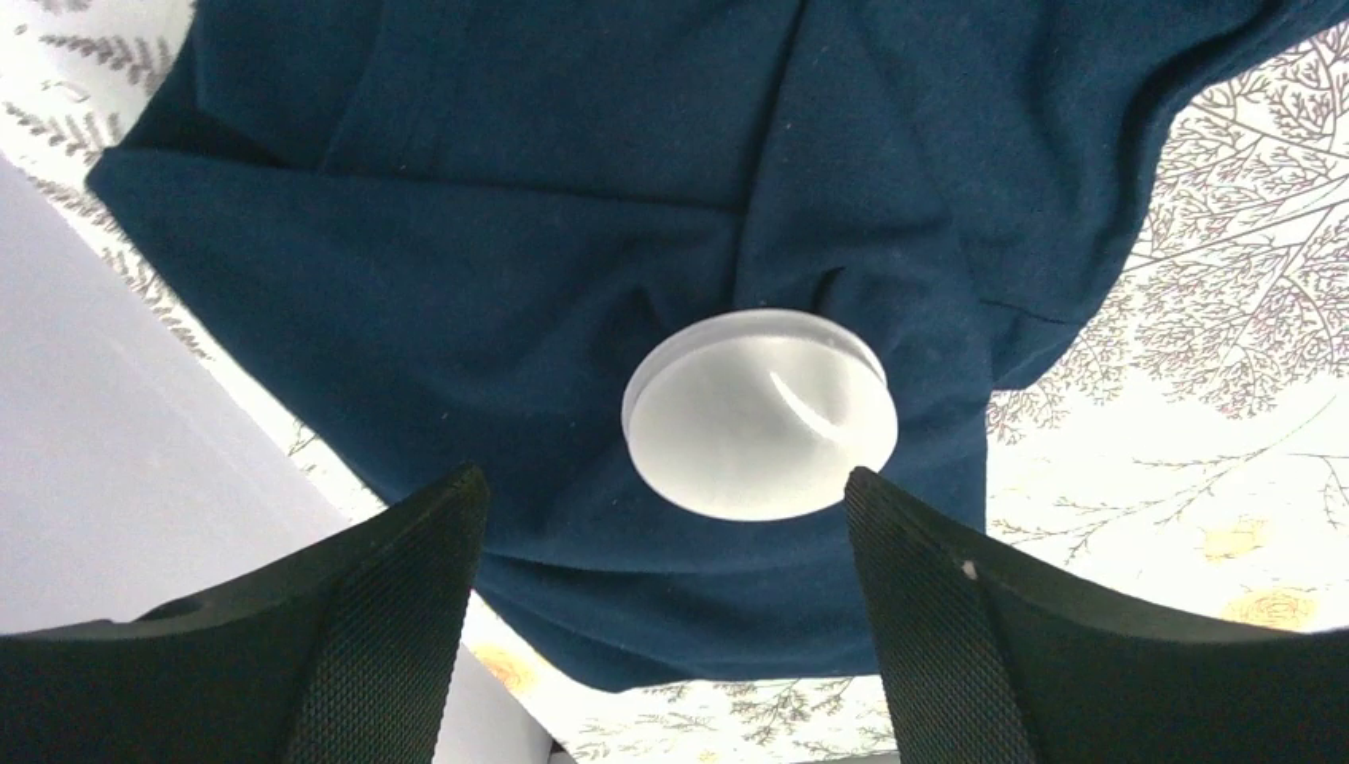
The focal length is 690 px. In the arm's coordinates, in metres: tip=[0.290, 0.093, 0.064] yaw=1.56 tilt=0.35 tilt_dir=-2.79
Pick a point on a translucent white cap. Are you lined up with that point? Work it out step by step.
Translucent white cap: pixel (756, 398)
Going straight down, the gripper lands at: (674, 444)
Error right in the picture ≈ 0.019 m
Error up in the picture ≈ 0.014 m
Picture right, in the arm's axes = (cos(yaw), sin(yaw)) = (cos(1.56), sin(1.56)) = (0.011, 1.000)
Picture up, in the arm's axes = (-sin(yaw), cos(yaw)) = (-1.000, 0.011)
Move = error right × picture right + error up × picture up = 0.019 × (0.011, 1.000) + 0.014 × (-1.000, 0.011) = (-0.014, 0.019) m
Target = tip + move = (0.290, 0.093) + (-0.014, 0.019) = (0.276, 0.112) m
Length of the move = √((-0.014)² + 0.019²) = 0.024 m
Lined up (within 0.02 m)? 0.024 ≥ 0.02, so no
